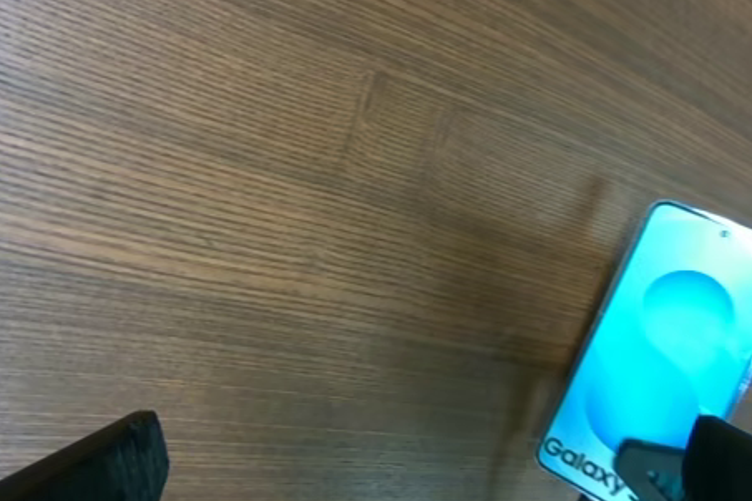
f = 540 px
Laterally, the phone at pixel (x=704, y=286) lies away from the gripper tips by 12cm right.
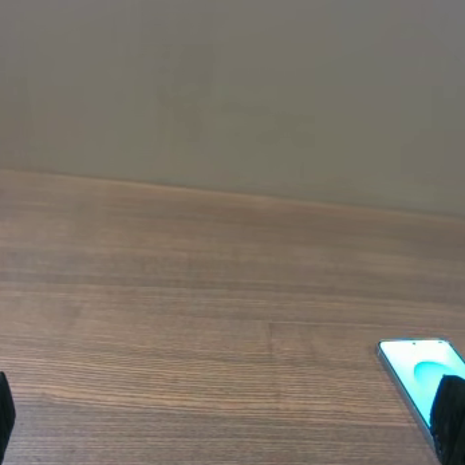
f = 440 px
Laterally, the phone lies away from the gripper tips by 16cm right.
